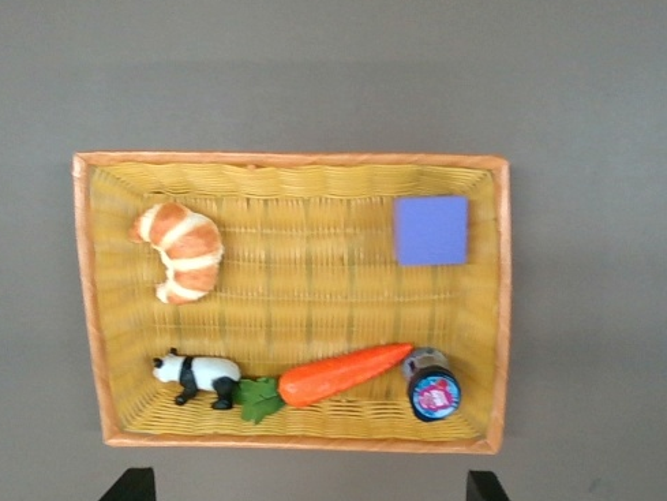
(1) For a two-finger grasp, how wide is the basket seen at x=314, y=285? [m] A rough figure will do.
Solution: Probably around 0.28 m.
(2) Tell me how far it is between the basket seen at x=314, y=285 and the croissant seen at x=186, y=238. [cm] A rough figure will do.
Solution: About 14 cm.
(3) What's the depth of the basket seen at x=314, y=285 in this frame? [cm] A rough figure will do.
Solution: The camera is 55 cm from the basket seen at x=314, y=285.
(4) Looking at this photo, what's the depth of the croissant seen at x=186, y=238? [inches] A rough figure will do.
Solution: The camera is 20 in from the croissant seen at x=186, y=238.
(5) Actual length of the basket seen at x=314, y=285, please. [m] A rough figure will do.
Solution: About 0.40 m, I think.
